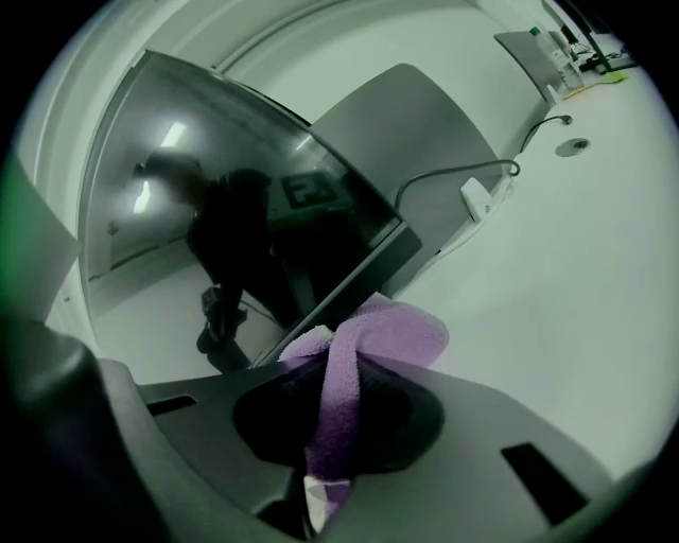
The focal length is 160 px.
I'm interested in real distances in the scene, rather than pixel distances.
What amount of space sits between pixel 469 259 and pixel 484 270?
0.037m

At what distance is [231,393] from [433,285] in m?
0.254

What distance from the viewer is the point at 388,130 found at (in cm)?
15.6

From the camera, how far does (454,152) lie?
16.0cm

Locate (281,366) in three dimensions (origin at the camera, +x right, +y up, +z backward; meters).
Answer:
(-0.032, -0.049, -0.074)

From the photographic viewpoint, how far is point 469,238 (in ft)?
0.700

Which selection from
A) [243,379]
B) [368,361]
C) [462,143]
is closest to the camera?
[243,379]

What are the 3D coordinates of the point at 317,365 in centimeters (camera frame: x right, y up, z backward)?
(-1.5, -5.7, -9.1)

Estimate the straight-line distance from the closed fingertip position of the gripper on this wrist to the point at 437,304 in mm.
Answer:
159

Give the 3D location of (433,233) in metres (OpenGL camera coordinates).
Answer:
(0.124, 0.054, -0.197)

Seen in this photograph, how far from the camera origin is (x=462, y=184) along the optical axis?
0.569 ft

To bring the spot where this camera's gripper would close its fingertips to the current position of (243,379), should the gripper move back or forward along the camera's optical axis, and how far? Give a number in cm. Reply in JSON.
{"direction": "back", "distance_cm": 5.0}

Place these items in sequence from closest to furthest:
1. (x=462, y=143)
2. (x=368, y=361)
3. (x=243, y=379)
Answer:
1. (x=243, y=379)
2. (x=368, y=361)
3. (x=462, y=143)

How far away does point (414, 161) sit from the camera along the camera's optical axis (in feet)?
0.549

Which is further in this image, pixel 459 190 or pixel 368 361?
pixel 459 190

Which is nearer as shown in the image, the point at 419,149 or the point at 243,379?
the point at 243,379

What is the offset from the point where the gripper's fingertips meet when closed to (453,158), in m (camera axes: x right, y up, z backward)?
(0.157, 0.208, -0.057)

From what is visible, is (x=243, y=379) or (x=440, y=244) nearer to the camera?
(x=243, y=379)

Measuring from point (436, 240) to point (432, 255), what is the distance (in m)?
0.022

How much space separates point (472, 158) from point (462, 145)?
2.4 centimetres

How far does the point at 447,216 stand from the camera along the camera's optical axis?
0.190 m

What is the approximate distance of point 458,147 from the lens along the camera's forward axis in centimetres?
15.8

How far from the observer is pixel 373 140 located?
16.1 centimetres

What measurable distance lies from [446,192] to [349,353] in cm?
22.3

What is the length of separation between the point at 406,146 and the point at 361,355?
0.232 meters

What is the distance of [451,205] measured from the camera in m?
0.184
